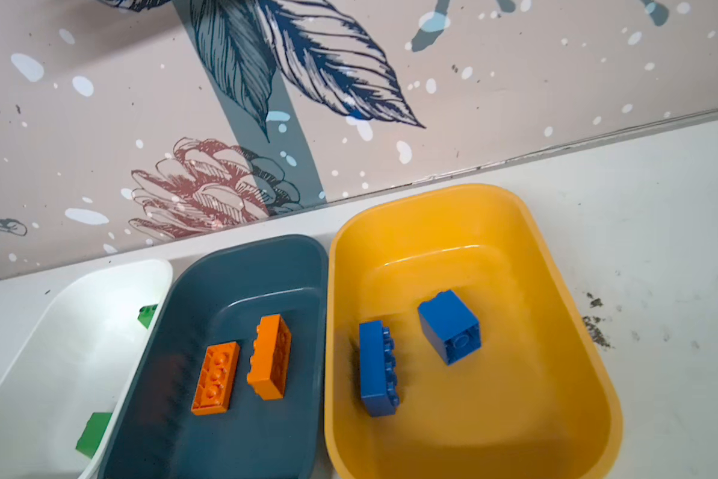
Is the gripper opening of 0.07 m wide enough to fit around the small blue lego at pixel x=448, y=319? Return a boolean.
Answer:
true
Using the studs-up orange lego at pixel x=215, y=381 as the anchor, say whether the yellow container at pixel x=504, y=422 is right or left of it in the image.
Answer:
right
Left or right: which way does the small blue lego at pixel x=448, y=319 travel to reach the studs-up orange lego at pixel x=215, y=381 in this shot?
Answer:
left
The yellow container at pixel x=504, y=422 doesn't move. Which direction in the frame, up or down, does the small blue lego at pixel x=448, y=319 have to travel to reach it?
Answer:
down
